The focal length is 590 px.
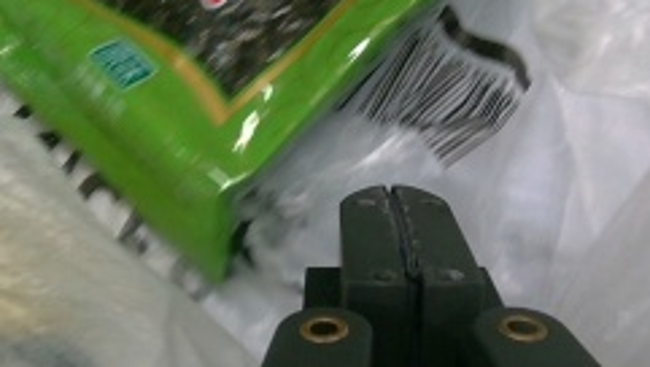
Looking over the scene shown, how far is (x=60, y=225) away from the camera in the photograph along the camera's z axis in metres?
0.105

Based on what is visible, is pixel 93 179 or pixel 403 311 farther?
pixel 93 179

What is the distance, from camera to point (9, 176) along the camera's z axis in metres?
0.112

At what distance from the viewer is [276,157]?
0.105 m

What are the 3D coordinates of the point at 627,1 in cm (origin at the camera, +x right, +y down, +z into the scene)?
(6.1, -3.7, 11.8)

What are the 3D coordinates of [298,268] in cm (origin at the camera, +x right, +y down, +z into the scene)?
(-0.5, 1.6, 11.0)

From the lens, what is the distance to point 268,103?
107 mm

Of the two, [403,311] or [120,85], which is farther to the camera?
[120,85]

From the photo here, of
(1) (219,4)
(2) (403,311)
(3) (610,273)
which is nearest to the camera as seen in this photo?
(2) (403,311)

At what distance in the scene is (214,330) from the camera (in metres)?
0.096

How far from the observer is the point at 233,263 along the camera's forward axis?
11.1 cm

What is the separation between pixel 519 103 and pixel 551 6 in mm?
24

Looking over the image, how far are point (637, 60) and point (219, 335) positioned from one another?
0.093 metres

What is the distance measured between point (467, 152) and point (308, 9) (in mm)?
41

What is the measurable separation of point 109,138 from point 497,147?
7.5 cm

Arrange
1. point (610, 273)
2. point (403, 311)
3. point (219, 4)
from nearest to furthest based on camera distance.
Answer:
point (403, 311) → point (610, 273) → point (219, 4)

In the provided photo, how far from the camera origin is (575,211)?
0.103 meters

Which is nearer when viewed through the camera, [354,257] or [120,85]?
[354,257]

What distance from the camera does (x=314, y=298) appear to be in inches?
3.31

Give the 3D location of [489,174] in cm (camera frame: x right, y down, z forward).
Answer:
(3.1, -0.2, 10.9)

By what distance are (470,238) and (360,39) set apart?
0.042 m

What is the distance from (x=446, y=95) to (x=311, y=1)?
32mm

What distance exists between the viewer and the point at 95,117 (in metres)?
0.117
